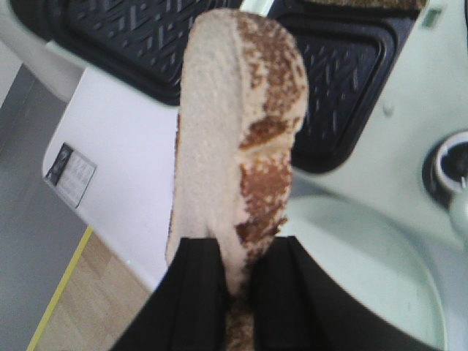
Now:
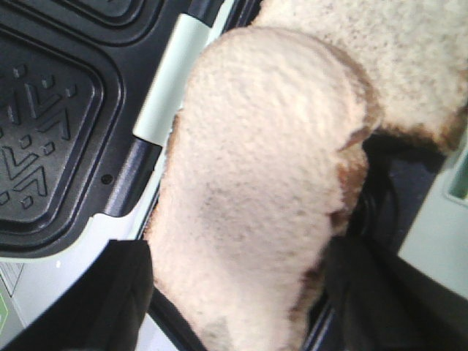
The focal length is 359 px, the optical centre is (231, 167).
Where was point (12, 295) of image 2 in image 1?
[79, 200]
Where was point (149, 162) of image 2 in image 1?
hidden
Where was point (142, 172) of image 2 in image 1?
hidden
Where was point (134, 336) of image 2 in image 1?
on the gripper
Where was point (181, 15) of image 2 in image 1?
out of view
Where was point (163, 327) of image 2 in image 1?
hidden
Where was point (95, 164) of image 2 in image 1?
hidden
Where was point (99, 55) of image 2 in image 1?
out of view
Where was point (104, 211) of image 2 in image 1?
hidden
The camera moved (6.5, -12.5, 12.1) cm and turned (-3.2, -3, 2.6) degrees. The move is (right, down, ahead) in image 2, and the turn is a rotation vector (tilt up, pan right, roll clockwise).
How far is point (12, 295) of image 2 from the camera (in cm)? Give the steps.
Same point in image 1: (79, 200)
Lens distortion: small
Without the rotation = (79, 200) rotated by (3.2, 3, -2.6) degrees = (102, 186)
Parallax in y = 186 − 295 = -109 px
Pixels from centre = 186 − 167 = 19 px
Depth = (focal length × move down − pixels from centre × move ahead) ÷ parallax = (359 × (-12.5) − 19 × 12.1) ÷ (-109) = (-4487.5 − 229.9) ÷ (-109) = -4717.4 ÷ (-109) = 43.3 cm
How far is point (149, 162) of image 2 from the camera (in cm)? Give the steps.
Same point in image 1: hidden, so can't triangulate
Depth ≈ 22.7 cm
